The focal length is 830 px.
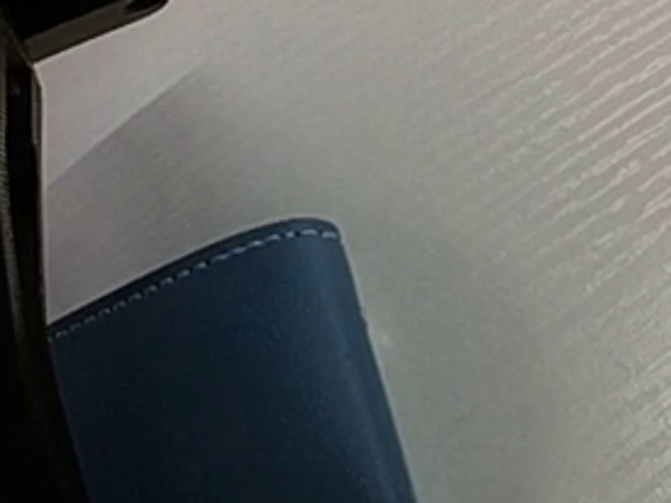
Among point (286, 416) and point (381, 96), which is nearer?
point (286, 416)

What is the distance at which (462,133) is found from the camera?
0.136 meters

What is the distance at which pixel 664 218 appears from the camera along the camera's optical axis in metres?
0.117

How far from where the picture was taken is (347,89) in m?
0.149

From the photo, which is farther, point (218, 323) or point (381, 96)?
point (381, 96)

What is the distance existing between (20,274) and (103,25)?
5.5cm

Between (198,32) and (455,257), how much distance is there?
81 millimetres

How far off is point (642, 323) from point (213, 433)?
0.207ft

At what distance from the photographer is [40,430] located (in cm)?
8.7

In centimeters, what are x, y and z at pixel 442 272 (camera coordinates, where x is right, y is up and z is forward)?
(1.6, -0.3, 12.6)

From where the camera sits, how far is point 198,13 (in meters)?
0.174

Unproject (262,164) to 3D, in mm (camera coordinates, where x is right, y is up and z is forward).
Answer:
(-13, 16, 149)

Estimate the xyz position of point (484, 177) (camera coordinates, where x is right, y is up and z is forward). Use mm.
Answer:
(23, 12, 131)

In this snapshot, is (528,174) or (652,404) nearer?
(652,404)

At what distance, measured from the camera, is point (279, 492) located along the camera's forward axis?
0.356 ft

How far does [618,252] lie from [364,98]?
54 mm

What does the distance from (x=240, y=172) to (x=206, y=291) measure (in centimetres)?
3.2

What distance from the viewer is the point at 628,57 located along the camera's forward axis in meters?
0.131

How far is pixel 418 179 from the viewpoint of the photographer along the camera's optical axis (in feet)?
0.444

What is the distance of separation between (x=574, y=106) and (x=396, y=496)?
0.069 meters

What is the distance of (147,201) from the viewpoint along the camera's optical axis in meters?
0.156
